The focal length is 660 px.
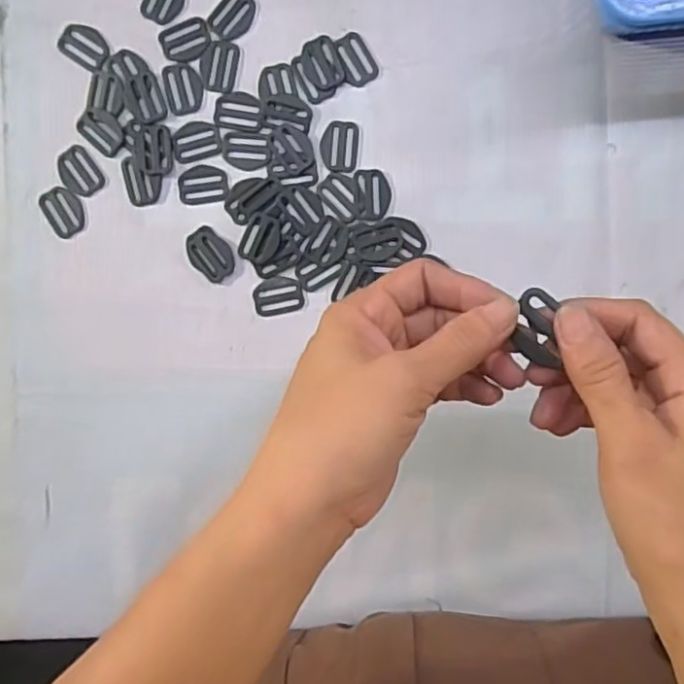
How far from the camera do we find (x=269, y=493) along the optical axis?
23.0 cm

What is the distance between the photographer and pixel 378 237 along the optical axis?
42.3 cm

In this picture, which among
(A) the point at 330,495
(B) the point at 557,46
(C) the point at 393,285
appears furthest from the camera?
(B) the point at 557,46

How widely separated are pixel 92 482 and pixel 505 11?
41.4cm

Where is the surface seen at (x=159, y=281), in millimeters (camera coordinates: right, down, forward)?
(-119, -41, 447)

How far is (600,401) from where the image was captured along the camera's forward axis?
0.739 feet

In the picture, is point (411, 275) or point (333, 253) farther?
point (333, 253)

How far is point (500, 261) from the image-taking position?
416 mm

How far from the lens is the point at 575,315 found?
234mm

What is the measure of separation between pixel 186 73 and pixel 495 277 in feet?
0.79

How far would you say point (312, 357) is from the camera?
24.9 cm

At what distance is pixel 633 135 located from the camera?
15.61 inches

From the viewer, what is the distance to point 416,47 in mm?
409

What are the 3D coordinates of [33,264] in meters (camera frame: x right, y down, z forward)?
(-0.203, -0.053, 0.456)

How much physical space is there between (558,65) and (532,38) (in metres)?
0.02

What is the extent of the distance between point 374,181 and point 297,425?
0.762 ft

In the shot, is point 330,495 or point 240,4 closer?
point 330,495

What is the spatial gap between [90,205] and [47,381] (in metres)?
0.12

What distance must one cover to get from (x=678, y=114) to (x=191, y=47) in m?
0.32

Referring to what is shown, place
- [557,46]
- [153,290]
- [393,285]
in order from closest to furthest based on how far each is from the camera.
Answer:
1. [393,285]
2. [557,46]
3. [153,290]

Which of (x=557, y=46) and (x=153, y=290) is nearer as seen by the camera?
(x=557, y=46)

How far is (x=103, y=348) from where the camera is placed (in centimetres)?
46.1

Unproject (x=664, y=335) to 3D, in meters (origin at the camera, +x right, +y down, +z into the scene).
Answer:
(0.120, -0.003, 0.234)
